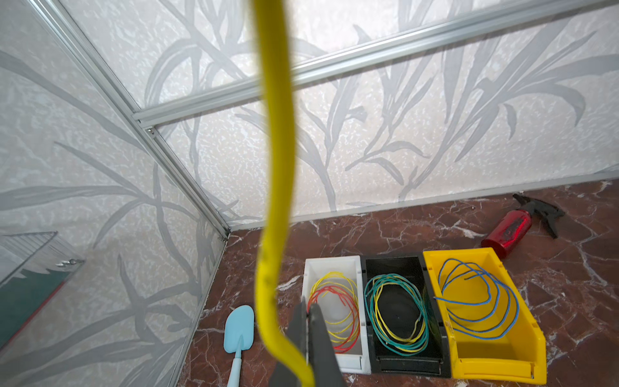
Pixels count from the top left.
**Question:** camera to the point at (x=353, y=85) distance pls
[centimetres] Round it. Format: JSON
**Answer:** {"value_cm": 46}

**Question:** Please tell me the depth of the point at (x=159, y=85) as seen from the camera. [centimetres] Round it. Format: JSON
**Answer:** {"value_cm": 47}

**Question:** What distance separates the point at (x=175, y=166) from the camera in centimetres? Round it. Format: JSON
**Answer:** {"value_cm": 59}

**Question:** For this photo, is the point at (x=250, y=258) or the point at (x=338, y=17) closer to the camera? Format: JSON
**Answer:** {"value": "point at (x=338, y=17)"}

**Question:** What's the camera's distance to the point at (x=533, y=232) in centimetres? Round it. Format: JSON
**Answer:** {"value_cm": 48}

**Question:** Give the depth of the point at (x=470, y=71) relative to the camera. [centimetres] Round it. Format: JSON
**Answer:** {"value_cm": 43}

